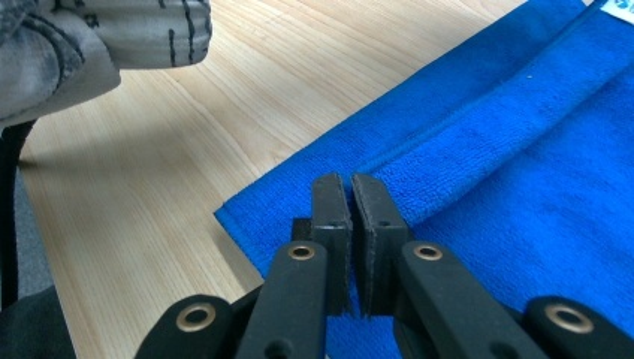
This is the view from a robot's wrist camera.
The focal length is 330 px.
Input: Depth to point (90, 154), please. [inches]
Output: 8.4 inches.
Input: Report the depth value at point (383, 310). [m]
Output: 0.078 meters.
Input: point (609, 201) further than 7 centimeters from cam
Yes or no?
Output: Yes.
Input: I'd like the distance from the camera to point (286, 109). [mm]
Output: 221 millimeters.
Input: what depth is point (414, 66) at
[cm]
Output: 23.6 centimeters.
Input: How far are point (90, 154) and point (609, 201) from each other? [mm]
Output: 303 millimeters.
